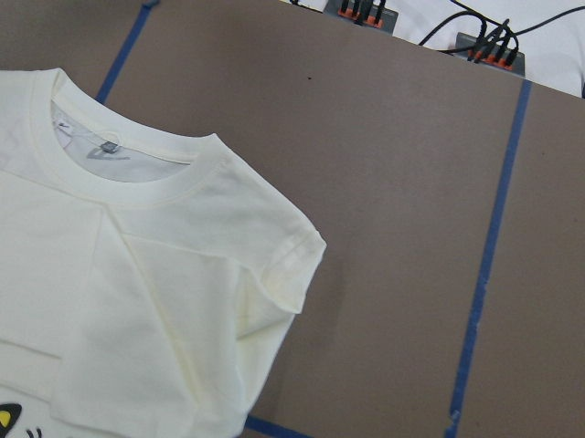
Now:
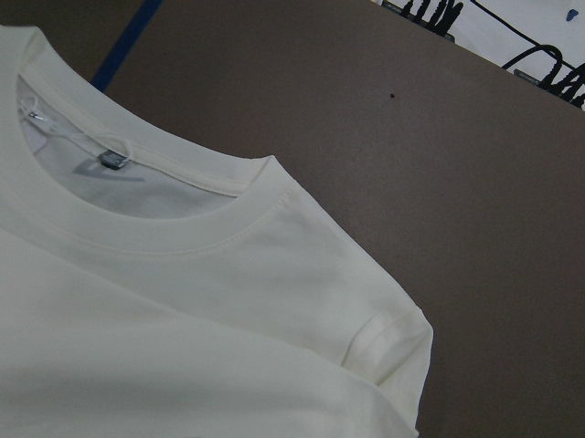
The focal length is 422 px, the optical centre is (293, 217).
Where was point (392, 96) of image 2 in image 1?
[309, 78]
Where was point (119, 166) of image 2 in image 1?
[113, 151]
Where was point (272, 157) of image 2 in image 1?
[214, 134]
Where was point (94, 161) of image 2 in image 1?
[99, 149]
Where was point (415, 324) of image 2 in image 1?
[314, 241]
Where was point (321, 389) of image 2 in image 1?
[241, 282]
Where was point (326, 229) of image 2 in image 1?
[253, 181]
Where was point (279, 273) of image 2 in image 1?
[219, 212]
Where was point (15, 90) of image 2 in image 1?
[49, 110]
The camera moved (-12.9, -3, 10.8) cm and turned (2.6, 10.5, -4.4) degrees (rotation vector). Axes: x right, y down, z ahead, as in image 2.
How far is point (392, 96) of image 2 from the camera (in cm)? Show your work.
Match in image 1: (309, 78)
Lens distortion: small
Corrected for the turn = (309, 78) rotated by (-2.6, -10.5, 4.4) degrees = (241, 97)
Parallax in x = 241 − 392 = -151 px
Pixels from centre = 241 − 293 = -52 px
Depth = (focal length × move right − pixels from centre × move ahead) / parallax = (422 × (-12.9) − (-52) × 10.8) / (-151) = (-5443.8 − (-561.6)) / (-151) = -4882.2 / (-151) = 32.3 cm
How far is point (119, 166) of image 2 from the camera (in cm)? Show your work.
Match in image 1: (113, 151)
Lens distortion: small
Corrected for the turn = (113, 151) rotated by (-2.6, -10.5, 4.4) degrees = (20, 147)
Parallax in x = 20 − 119 = -99 px
Pixels from centre = 20 − 293 = -273 px
Depth = (focal length × move right − pixels from centre × move ahead) / parallax = (422 × (-12.9) − (-273) × 10.8) / (-99) = (-5443.8 − (-2948.4)) / (-99) = -2495.4 / (-99) = 25.2 cm
